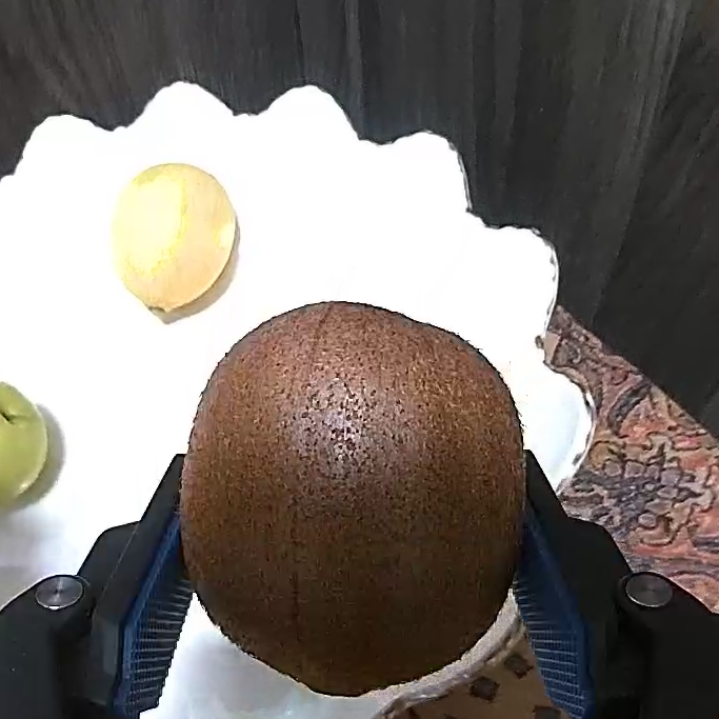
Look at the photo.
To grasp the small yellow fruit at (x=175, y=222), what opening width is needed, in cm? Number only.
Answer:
5.2
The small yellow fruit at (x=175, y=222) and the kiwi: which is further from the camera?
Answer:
small yellow fruit
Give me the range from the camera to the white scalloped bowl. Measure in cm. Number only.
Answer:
26.6
